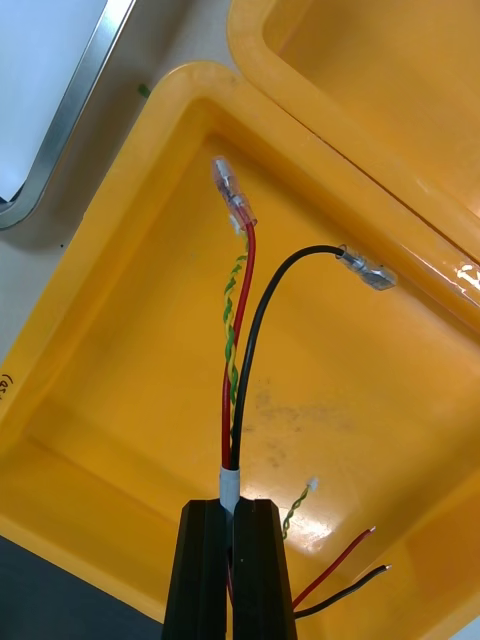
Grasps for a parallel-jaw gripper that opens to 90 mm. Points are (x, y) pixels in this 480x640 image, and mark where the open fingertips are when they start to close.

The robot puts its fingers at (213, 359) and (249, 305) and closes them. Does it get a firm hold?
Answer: Yes

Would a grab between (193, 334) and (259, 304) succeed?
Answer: Yes

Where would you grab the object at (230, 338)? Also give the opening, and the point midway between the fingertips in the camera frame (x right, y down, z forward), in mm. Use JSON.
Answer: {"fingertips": [[209, 287], [280, 355]], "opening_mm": 52, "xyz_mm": [7, 1, 204]}

